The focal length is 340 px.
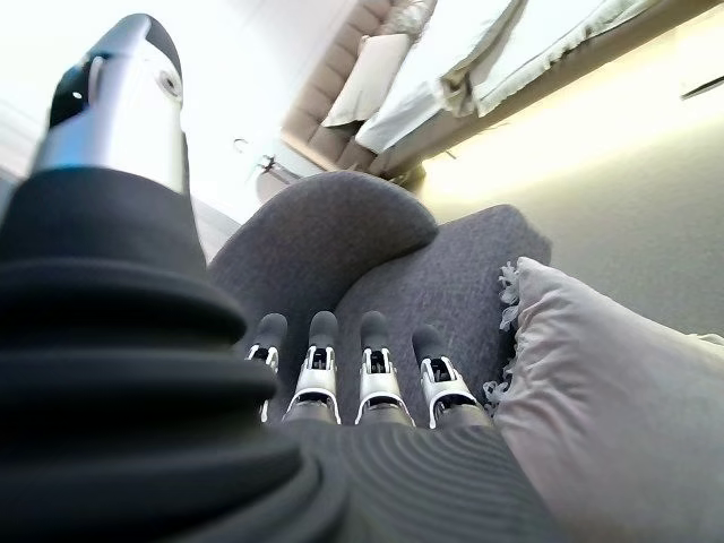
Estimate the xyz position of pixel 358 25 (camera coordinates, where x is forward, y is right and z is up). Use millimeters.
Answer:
(2219, 177, 1675)

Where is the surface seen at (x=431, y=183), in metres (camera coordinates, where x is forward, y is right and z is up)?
(1.726, 0.515, 0.478)

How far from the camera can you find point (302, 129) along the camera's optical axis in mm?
2088

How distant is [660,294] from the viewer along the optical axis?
64.5 centimetres

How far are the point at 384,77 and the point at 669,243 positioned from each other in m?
1.737

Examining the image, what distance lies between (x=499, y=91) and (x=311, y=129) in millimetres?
1241

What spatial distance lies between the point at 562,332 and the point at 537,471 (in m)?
0.177

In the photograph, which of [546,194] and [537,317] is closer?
[537,317]

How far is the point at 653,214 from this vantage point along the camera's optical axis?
73.3 cm

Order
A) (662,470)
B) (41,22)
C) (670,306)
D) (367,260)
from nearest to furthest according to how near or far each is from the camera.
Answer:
(662,470), (670,306), (367,260), (41,22)

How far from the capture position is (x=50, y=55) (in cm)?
158.5

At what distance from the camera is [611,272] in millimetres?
753

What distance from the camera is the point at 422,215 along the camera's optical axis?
72.7cm

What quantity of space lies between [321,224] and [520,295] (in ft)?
1.629

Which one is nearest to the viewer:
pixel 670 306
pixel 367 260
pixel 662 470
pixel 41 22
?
pixel 662 470

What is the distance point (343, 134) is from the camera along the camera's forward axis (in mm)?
2177

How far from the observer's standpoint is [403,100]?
159.8 centimetres

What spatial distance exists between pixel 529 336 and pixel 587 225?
592 mm

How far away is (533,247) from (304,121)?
183.3 centimetres

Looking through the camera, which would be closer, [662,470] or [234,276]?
[662,470]

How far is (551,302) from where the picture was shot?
470 mm

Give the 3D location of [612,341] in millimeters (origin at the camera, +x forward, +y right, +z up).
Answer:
(426, 361, -83)
